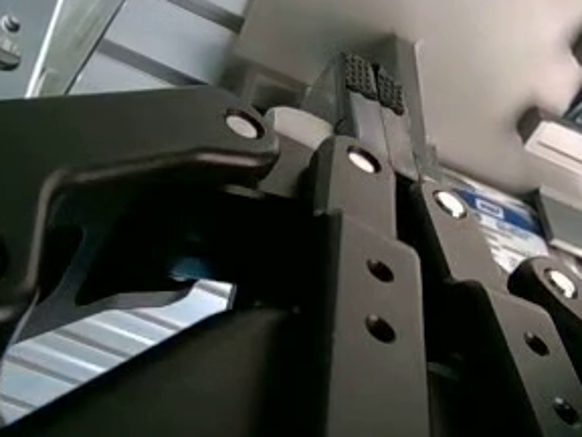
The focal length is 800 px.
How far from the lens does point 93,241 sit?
0.102 m

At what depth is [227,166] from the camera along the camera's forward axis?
0.361 ft

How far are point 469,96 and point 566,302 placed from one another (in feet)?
0.906

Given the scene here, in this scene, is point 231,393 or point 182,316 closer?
point 231,393

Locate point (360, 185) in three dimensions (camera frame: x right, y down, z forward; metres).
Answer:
(0.011, -0.005, 0.124)

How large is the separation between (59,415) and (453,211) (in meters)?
0.082

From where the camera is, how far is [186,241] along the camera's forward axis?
0.383 feet

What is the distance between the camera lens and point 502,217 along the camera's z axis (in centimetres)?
38.3

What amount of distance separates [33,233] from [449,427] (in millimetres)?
49

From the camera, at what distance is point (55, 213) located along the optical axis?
0.088 m

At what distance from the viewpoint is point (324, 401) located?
7.3 cm

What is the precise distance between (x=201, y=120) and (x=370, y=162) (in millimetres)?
35

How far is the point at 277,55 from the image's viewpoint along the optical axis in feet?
1.221

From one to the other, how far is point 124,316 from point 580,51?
0.984 feet

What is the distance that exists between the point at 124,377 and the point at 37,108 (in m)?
0.037

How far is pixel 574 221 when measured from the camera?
399mm

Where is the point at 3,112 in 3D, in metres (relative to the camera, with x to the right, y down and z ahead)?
(-0.033, -0.012, 0.093)

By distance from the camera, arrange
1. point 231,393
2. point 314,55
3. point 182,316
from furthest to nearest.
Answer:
1. point 182,316
2. point 314,55
3. point 231,393

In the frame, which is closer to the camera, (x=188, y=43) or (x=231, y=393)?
(x=231, y=393)

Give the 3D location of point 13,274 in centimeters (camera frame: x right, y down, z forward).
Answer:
(-2.5, 0.5, 7.3)

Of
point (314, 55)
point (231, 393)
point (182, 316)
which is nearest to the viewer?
point (231, 393)

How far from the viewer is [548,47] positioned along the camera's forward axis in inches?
14.21
